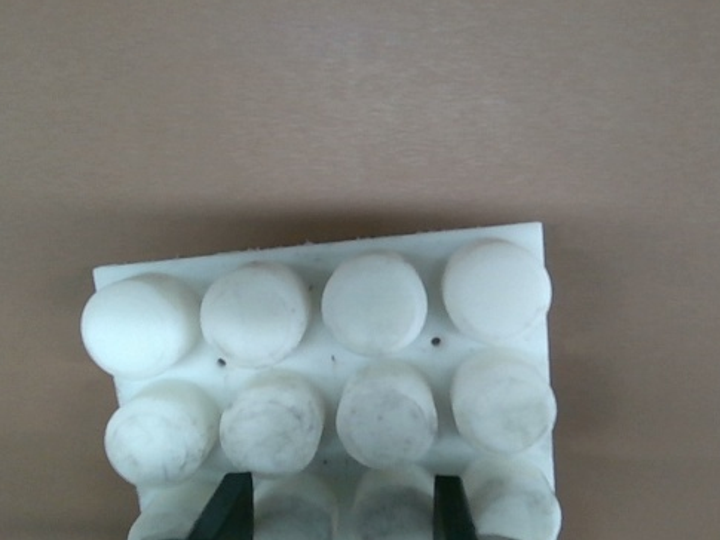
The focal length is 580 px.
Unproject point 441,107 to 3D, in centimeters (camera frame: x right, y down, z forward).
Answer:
(2.3, -4.5, 16.1)

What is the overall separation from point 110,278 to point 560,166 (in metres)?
0.128

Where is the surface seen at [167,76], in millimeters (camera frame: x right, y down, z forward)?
(-53, -54, 164)

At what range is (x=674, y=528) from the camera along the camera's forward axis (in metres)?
0.175

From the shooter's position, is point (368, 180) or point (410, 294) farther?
point (368, 180)

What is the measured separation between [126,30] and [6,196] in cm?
5.9

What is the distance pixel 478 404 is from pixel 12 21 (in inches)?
6.44

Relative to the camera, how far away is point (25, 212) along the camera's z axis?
0.561 ft

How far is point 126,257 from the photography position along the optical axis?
172 millimetres

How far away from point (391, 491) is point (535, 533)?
3.9 cm

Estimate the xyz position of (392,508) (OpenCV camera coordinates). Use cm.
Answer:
(0.9, 6.4, 15.1)

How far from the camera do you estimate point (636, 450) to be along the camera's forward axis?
6.78 inches

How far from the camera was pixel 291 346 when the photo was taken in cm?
14.9

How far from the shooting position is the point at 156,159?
16.7 cm

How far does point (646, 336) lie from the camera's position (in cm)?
16.7

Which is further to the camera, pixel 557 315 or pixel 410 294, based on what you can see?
pixel 557 315

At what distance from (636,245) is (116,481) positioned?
0.576ft

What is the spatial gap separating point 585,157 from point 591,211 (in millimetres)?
15

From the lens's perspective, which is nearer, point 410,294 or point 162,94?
point 410,294

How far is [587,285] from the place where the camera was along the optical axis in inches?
6.53

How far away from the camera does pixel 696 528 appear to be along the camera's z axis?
175 millimetres
